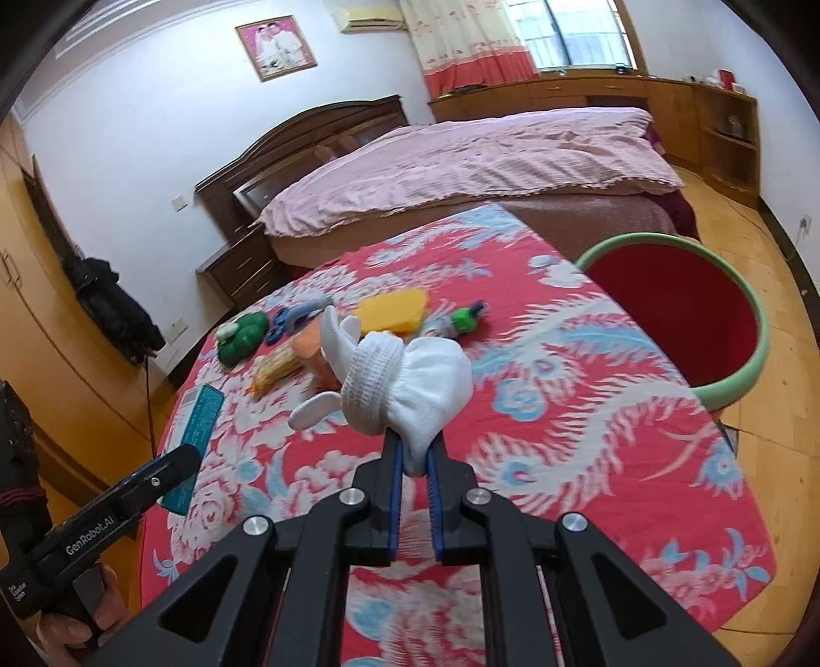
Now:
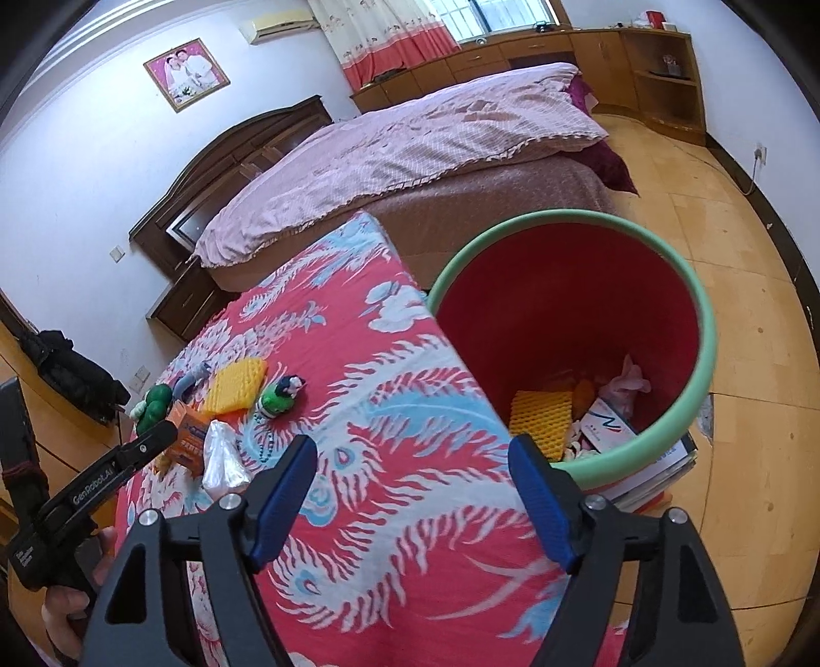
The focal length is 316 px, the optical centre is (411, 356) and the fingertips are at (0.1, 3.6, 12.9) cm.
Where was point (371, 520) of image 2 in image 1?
[582, 410]
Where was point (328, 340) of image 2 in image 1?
[501, 287]
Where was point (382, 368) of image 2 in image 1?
[564, 309]
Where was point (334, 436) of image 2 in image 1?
[530, 352]
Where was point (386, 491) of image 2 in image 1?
[590, 389]
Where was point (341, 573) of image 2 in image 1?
[559, 457]
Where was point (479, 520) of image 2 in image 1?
[663, 404]
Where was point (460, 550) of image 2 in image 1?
[655, 425]
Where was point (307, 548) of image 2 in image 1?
[516, 441]
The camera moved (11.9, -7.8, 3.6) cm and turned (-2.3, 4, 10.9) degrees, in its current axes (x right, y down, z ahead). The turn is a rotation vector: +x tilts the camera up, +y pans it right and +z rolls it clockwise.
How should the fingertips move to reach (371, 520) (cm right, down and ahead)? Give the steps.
In image 1: (582, 410)
Lens distortion: too large to triangulate
Estimated depth ≈ 14.8 cm
Right of the camera ≈ -2.1 cm
Down from the camera ≈ 8.5 cm
From the fingertips = (right, down, depth) − fingertips = (-2.1, 8.5, 14.8) − (0.1, 3.6, 12.9) = (-2.2, 4.9, 1.9) cm
Is that point where the fingertips would close? no
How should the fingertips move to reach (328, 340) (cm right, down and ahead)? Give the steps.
In image 1: (501, 287)
Lens distortion: small
With the camera's turn undone = (501, 287) rotated by (2.3, -4, -10.9) degrees = (463, 261)
Shift in x = 463 − 328 = 135 px
Pixels from centre = 463 − 411 = 52 px
Depth = (focal length × move right − pixels from centre × move ahead) ÷ shift = (316 × 11.9 − 52 × 3.6) ÷ 135 = (3760.4 − 187.2) ÷ 135 = 3573.2 ÷ 135 = 26.5 cm
Right of the camera ≈ -7.1 cm
Down from the camera ≈ -1.4 cm
From the fingertips = (right, down, depth) − fingertips = (-7.1, -1.4, 26.5) − (0.1, 3.6, 12.9) = (-7.2, -5.0, 13.6) cm
Is that point where the fingertips would close? no
